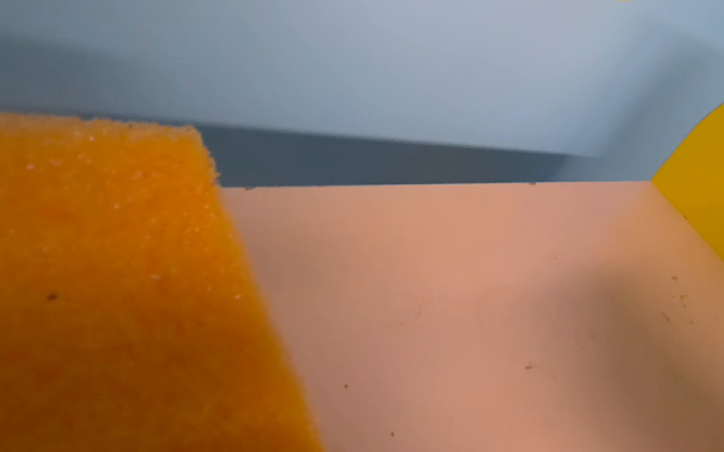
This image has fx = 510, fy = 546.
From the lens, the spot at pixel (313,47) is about 10 inches away.
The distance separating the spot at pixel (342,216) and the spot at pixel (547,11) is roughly 7 inches.
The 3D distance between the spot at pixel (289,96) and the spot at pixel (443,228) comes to 4 inches.
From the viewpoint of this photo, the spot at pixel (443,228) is 8 inches away.
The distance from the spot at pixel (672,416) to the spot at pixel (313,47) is 8 inches.
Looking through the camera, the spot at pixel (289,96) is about 10 inches away.
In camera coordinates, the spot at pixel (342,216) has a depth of 8 inches.
